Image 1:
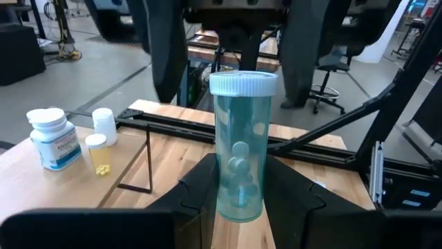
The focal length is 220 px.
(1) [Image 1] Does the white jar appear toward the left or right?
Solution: left
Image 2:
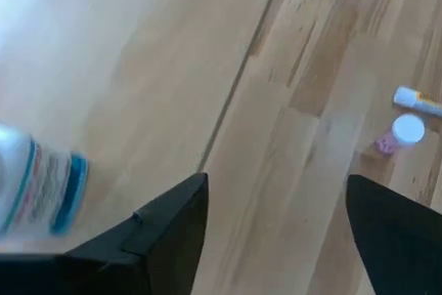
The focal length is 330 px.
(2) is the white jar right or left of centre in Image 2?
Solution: left
